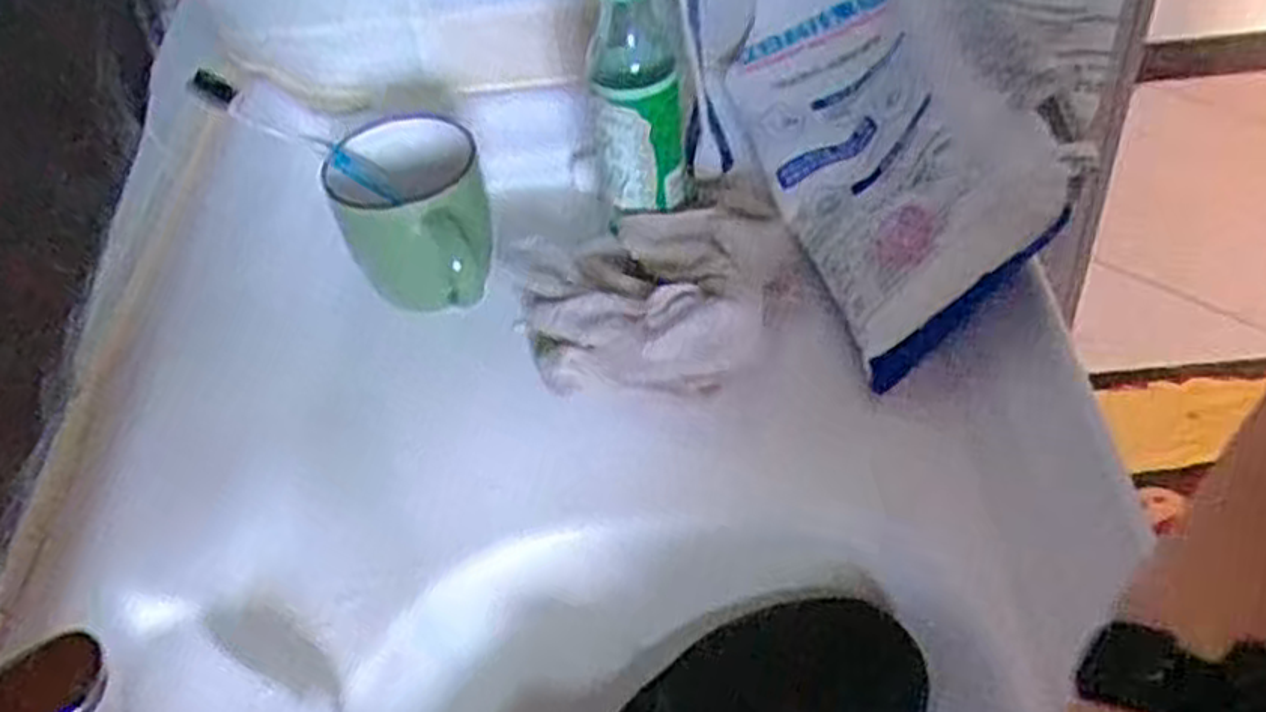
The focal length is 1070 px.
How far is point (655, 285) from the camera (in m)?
0.57
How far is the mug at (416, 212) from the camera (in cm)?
62.0
